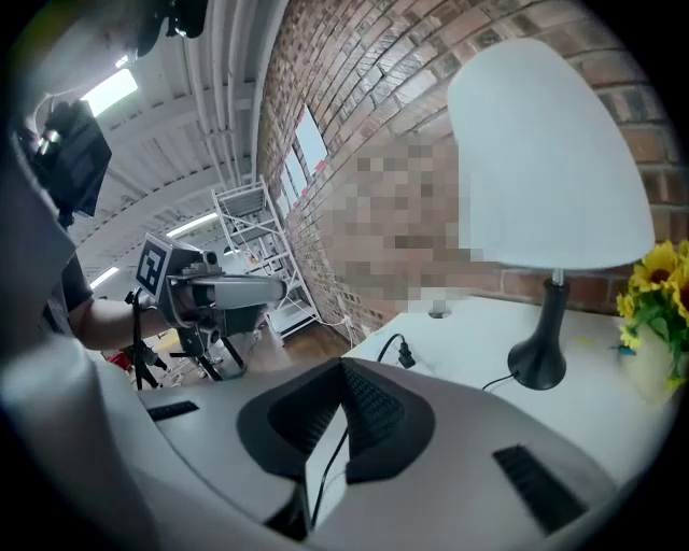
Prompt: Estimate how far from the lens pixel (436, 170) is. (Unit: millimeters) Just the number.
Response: 302

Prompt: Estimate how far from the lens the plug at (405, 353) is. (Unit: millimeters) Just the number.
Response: 221

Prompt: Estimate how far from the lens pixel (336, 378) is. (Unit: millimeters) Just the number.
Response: 95

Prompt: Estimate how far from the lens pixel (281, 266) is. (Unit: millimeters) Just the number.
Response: 3081

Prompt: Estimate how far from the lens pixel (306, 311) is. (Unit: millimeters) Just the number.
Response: 2148

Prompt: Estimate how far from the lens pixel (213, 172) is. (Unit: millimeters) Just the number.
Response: 2048

